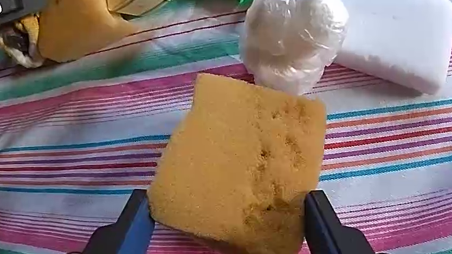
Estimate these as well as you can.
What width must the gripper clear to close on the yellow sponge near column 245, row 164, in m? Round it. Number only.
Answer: 0.06
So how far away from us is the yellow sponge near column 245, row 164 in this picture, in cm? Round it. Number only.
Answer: 12
